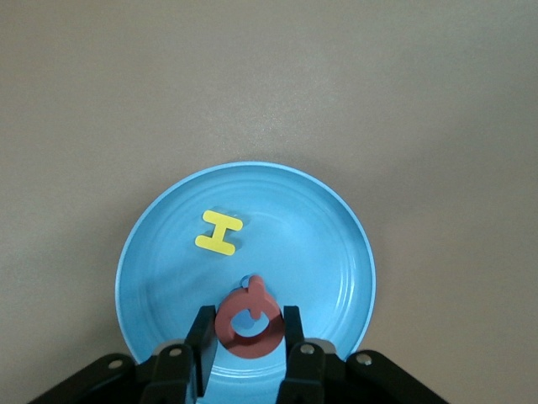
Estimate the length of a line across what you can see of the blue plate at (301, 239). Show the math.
True size ≈ 18.9 cm
Edges: (119, 263), (372, 258)
Size in pixels = sqrt((372 - 119)^2 + (263 - 258)^2) = 253 px
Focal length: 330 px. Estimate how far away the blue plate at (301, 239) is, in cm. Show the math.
Depth = focal length * true size / size in pixels = 330 * 18.9 / 253 = 24.7 cm
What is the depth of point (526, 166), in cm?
29.2
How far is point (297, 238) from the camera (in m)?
0.268
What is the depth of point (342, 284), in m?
0.271
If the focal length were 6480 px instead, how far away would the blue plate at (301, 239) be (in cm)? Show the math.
Depth = focal length * true size / size in pixels = 6480 * 18.9 / 253 = 484.1 cm
